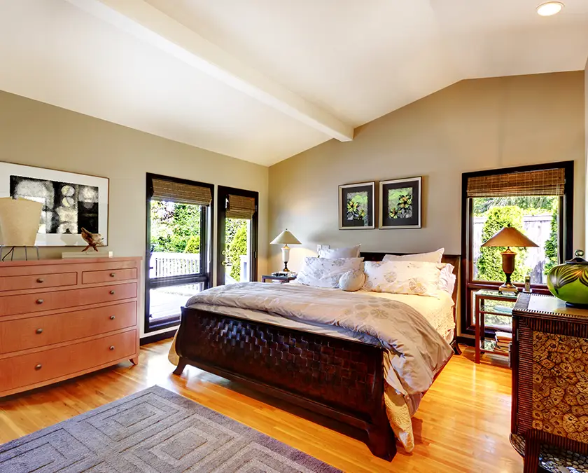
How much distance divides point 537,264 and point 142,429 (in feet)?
12.9

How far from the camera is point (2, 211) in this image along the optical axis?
8.42ft

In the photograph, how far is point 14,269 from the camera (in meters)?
2.55

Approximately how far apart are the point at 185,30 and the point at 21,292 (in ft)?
7.72

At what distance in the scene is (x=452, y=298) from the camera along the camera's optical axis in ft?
12.0

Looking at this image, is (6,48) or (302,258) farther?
(302,258)

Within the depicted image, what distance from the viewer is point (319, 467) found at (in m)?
1.84

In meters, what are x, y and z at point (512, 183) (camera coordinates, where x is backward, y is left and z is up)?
(-3.59, -2.33, 0.57)

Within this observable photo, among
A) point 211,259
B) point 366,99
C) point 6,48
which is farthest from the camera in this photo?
point 211,259

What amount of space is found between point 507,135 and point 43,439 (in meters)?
4.77

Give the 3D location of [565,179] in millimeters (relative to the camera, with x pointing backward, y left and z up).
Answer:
(-3297, -2659, 556)

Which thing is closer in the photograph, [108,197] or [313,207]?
[108,197]

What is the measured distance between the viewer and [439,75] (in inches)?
143

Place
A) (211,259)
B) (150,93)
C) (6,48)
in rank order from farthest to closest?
(211,259)
(150,93)
(6,48)

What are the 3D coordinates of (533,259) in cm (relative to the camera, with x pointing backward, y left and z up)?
(-357, -254, -25)

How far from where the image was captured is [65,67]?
109 inches

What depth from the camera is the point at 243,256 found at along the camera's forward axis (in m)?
5.30

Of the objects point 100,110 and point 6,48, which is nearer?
point 6,48

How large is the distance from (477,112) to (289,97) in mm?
2127

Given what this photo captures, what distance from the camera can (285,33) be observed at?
2.68 metres

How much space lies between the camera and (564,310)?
1.28 meters

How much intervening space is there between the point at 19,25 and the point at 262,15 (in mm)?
1679

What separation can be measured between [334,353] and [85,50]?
2.94 meters
